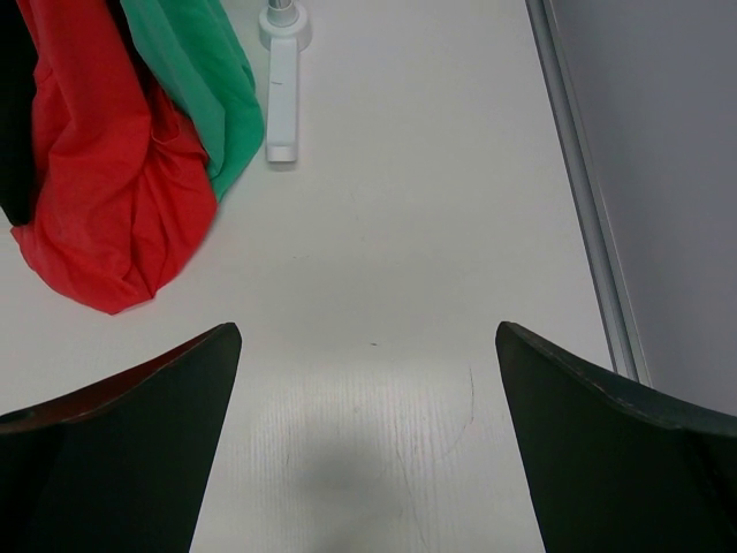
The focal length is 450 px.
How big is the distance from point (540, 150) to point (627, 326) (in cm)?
20.7

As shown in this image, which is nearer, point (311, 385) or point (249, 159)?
point (311, 385)

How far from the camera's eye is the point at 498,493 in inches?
14.78

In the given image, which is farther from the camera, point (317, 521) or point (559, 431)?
point (317, 521)

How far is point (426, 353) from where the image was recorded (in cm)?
41.1

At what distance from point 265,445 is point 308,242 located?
0.617 feet

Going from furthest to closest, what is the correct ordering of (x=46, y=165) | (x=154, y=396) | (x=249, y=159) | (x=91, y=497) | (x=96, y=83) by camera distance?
1. (x=249, y=159)
2. (x=46, y=165)
3. (x=96, y=83)
4. (x=154, y=396)
5. (x=91, y=497)

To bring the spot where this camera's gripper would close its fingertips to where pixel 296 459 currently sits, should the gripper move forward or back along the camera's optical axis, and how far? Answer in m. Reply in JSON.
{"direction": "forward", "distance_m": 0.224}

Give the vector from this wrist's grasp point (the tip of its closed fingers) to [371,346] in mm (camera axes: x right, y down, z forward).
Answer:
(3, 40, 260)

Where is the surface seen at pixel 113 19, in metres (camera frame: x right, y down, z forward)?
(-0.183, -0.188, 0.318)

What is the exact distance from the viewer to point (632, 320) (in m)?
0.452

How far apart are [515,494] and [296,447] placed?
188 mm

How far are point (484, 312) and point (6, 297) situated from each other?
438 millimetres

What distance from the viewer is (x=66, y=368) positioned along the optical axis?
0.385 meters

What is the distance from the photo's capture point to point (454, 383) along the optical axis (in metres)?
0.403

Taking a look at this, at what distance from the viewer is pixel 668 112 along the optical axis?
1.396 feet

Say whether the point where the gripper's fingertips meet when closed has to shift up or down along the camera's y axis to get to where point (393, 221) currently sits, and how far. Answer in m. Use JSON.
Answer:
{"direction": "up", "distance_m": 0.078}

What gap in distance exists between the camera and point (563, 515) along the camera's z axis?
0.333 feet

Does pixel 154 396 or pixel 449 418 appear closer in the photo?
pixel 154 396

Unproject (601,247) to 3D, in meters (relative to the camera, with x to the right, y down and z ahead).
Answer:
(0.246, -0.037, 0.474)

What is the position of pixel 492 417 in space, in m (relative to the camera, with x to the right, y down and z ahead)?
(0.108, 0.119, 0.396)

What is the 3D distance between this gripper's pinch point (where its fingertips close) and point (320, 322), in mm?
268

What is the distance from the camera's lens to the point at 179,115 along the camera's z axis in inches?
15.28

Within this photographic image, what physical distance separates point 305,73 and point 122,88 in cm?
21.1

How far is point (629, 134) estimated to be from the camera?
47.9cm

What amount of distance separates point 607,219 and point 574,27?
10.54 inches

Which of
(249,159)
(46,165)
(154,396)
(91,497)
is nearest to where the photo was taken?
(91,497)
